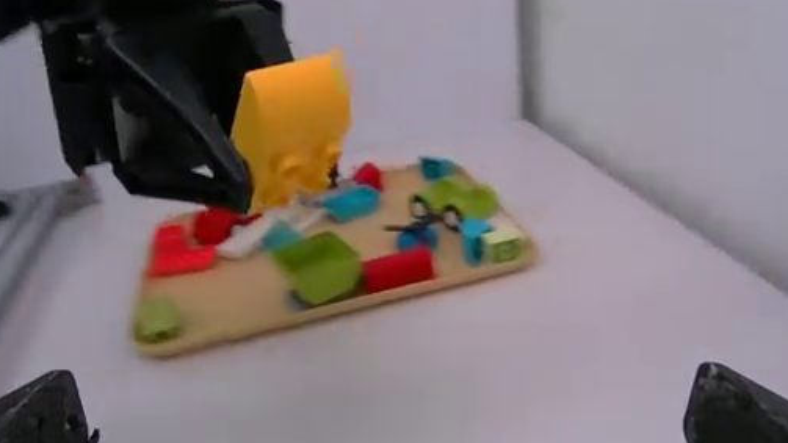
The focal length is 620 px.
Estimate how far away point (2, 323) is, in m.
0.599
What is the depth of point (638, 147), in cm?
70.1
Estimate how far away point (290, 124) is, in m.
0.188
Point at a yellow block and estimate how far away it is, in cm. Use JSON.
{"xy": [292, 118], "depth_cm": 18.8}
